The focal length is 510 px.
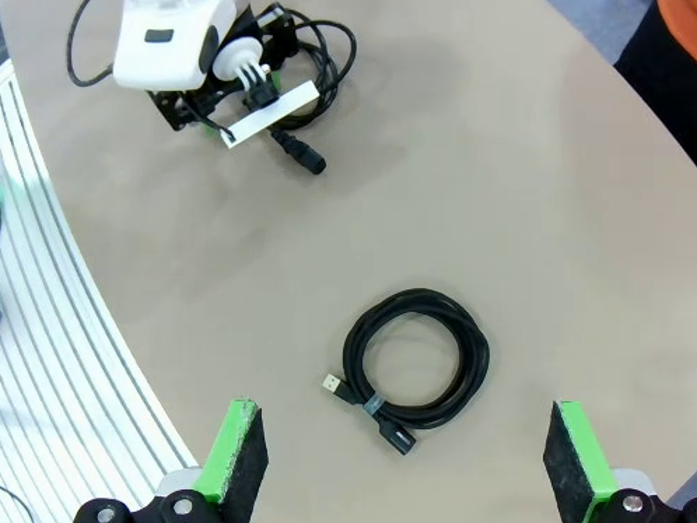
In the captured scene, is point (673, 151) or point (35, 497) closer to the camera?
point (673, 151)

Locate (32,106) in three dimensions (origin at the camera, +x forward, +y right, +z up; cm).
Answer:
(54.8, -41.0, 20.3)

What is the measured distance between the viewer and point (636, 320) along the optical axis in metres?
0.43

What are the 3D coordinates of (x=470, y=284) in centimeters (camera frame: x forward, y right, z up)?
(45.4, 11.2, -2.1)

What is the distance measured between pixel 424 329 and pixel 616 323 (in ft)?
0.61

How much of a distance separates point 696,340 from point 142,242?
57.3cm

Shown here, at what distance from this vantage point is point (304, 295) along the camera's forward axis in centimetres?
46.4

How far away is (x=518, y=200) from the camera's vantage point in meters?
0.47

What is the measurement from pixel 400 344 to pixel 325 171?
18.2cm

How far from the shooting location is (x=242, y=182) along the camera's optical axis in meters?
0.49

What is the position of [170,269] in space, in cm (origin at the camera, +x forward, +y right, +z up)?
(48.1, -17.6, -0.6)

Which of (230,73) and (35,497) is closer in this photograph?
(230,73)

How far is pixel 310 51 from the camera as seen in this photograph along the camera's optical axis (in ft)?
1.71

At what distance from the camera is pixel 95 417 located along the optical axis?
0.60 meters

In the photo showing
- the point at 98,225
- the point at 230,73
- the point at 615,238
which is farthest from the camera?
the point at 98,225

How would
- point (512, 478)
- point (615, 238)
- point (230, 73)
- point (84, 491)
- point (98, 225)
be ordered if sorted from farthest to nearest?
point (84, 491)
point (98, 225)
point (615, 238)
point (512, 478)
point (230, 73)

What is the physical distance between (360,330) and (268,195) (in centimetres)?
16.2

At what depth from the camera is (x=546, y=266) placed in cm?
45.3

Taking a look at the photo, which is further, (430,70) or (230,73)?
(430,70)

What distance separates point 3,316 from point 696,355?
906 mm

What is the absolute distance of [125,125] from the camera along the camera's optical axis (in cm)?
52.5

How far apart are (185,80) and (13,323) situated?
0.56 metres

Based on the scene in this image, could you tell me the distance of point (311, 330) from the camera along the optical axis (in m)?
0.46
